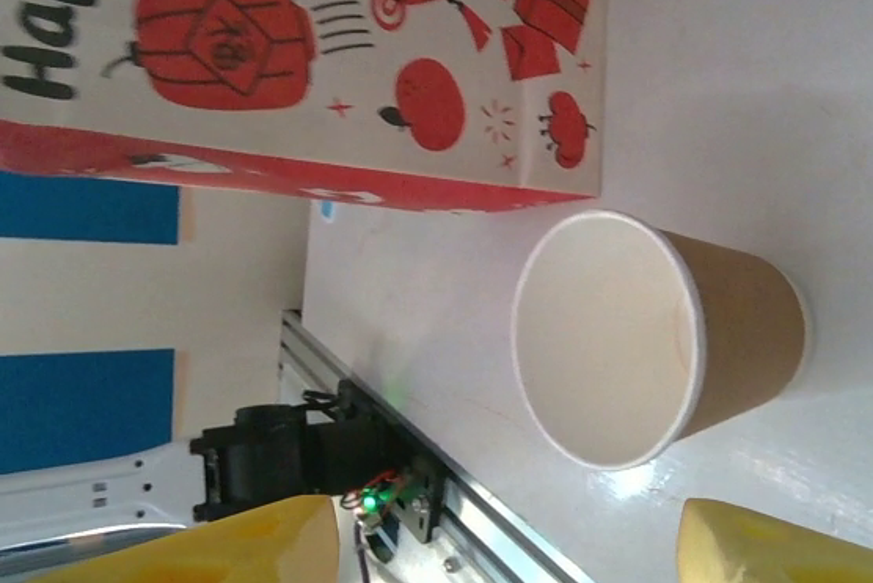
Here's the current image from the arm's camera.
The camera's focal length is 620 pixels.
(1) Is the red-and-white bag near (316,71) positioned on the left of my jaws? Answer yes or no.
Solution: yes
(2) which way do i move the gripper sideways to get away from the cup near (660,341)?
Solution: left
(3) Should the gripper be moved down or up in the picture so that it moves away from the red-and-white bag near (316,71)?
Solution: down
(4) Given the cup near (660,341), is the red-and-white bag near (316,71) down or up from it in the picture?
Solution: up
